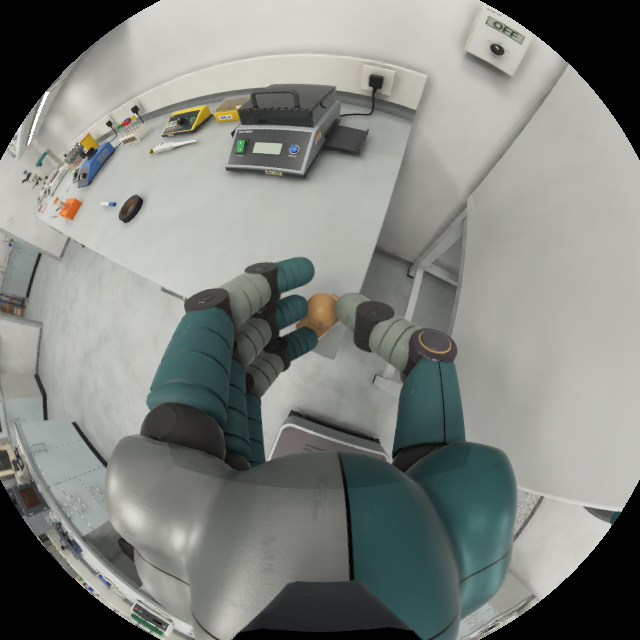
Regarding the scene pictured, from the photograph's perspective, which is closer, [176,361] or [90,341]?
[176,361]

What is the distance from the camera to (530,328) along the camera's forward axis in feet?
0.73

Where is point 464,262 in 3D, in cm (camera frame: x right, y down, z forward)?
(42.2, -16.8, 51.6)

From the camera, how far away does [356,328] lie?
0.557ft

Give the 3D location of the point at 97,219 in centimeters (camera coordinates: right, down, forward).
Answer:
(-72.6, -32.8, 37.3)

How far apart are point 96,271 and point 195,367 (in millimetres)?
2635

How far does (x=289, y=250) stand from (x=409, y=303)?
87.4cm

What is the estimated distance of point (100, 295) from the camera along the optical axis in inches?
50.03

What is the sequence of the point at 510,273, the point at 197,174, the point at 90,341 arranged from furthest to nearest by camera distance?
the point at 90,341 > the point at 197,174 > the point at 510,273

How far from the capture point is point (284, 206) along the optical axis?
34.1 centimetres

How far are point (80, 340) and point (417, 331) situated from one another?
2.75m

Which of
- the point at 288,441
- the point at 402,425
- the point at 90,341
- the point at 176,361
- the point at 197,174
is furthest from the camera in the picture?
the point at 90,341

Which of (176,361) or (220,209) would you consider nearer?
(176,361)

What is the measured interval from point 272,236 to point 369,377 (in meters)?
1.00

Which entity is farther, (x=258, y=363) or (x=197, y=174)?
(x=197, y=174)

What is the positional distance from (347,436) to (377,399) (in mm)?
305

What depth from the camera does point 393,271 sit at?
123.9cm

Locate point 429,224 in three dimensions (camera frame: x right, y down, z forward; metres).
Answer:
(0.499, -0.436, 0.829)

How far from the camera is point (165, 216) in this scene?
35.0 centimetres

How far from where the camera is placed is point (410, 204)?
768 mm

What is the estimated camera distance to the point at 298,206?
341mm

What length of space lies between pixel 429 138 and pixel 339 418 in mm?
1318

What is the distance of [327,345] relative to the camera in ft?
0.99
